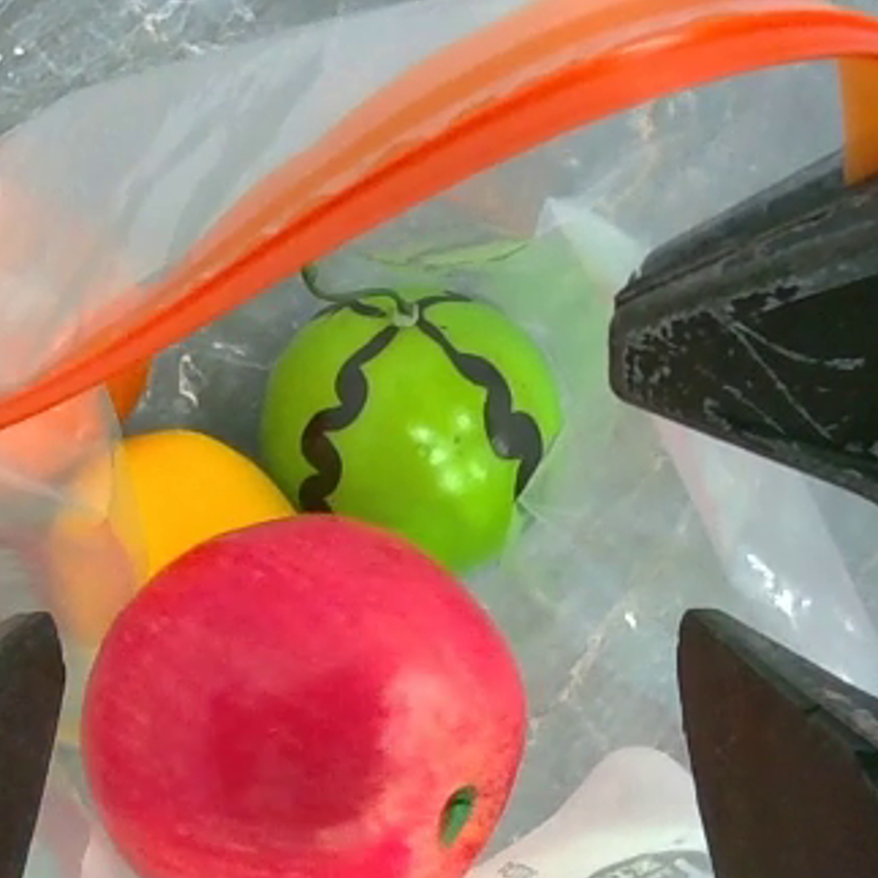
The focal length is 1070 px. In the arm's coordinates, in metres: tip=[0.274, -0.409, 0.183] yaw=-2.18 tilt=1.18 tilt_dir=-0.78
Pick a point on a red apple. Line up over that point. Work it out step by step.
Red apple: pixel (305, 716)
Going straight down, the gripper lands at: (306, 655)
Error right in the image ≈ 0.001 m
Error up in the image ≈ -0.010 m
Image right, in the arm's axes = (cos(yaw), sin(yaw)) = (cos(-2.18), sin(-2.18)) = (-0.572, -0.820)
Image up, in the arm's axes = (-sin(yaw), cos(yaw)) = (0.820, -0.572)
Move = error right · image right + error up · image up = 0.001 · (-0.572, -0.820) + (-0.010) · (0.820, -0.572) = (-0.009, 0.005) m
Target = tip + move = (0.274, -0.409) + (-0.009, 0.005) = (0.265, -0.404) m
Distance to move = √((-0.009)² + 0.005²) = 0.010 m
Lined up before the move (within 0.02 m)? 0.010 < 0.02, so yes
